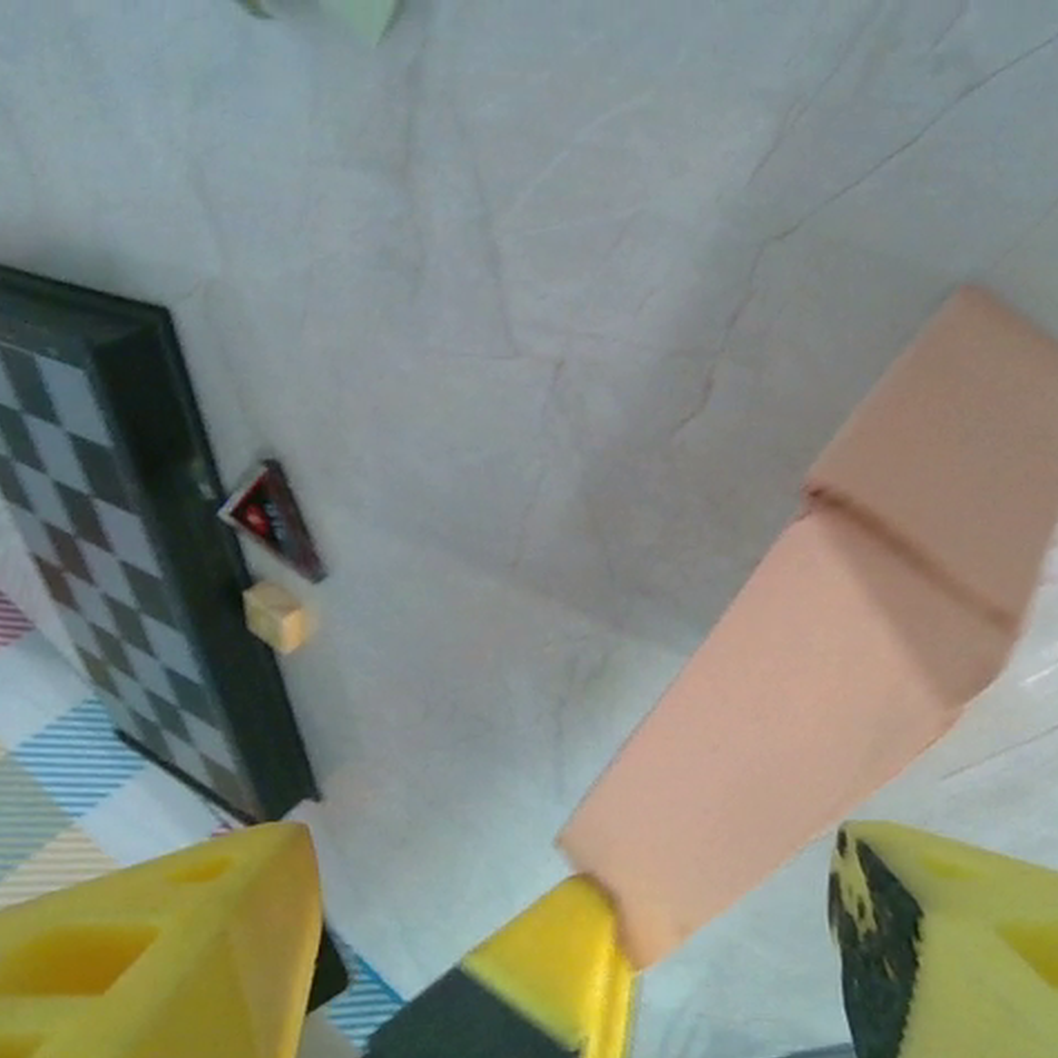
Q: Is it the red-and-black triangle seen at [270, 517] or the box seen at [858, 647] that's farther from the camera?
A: red-and-black triangle
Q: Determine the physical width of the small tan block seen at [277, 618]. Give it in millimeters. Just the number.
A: 42
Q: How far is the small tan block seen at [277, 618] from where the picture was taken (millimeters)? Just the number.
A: 469
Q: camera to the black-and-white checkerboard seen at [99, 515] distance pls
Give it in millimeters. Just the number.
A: 467
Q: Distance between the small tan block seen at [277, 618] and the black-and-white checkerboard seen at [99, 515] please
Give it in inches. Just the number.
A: 4.3
